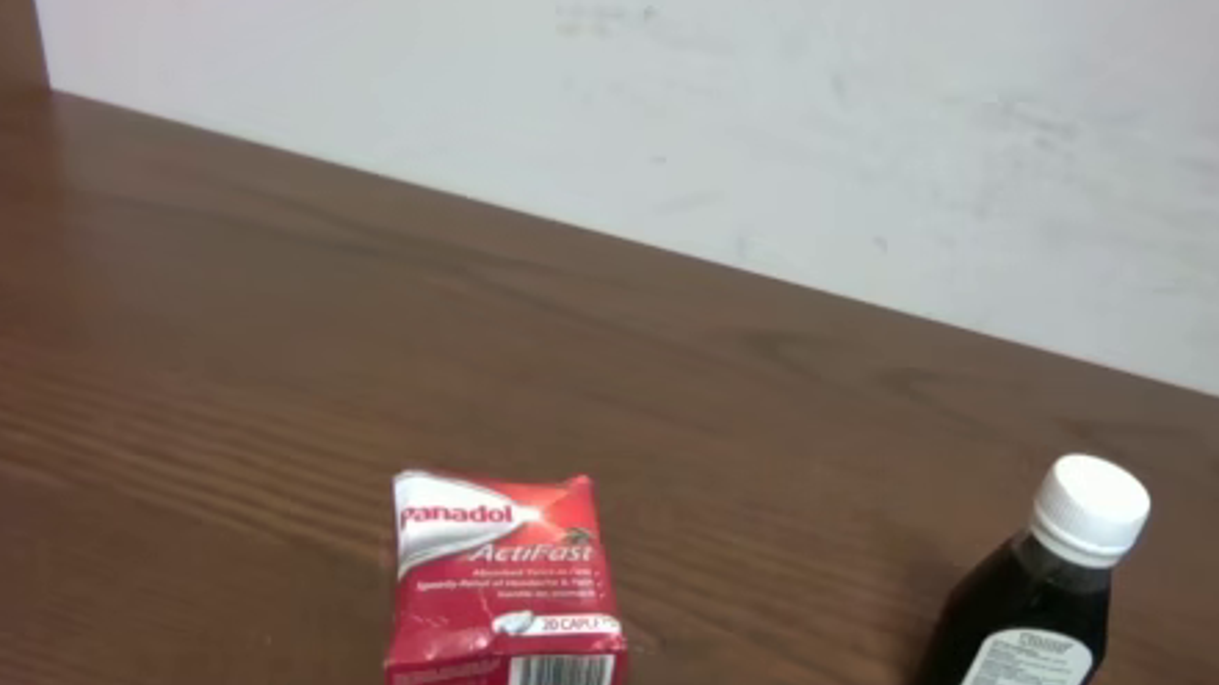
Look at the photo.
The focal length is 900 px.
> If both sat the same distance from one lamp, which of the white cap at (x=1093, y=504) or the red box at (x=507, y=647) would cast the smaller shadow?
the white cap
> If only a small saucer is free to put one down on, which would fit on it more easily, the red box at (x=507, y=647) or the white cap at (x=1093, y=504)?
the white cap
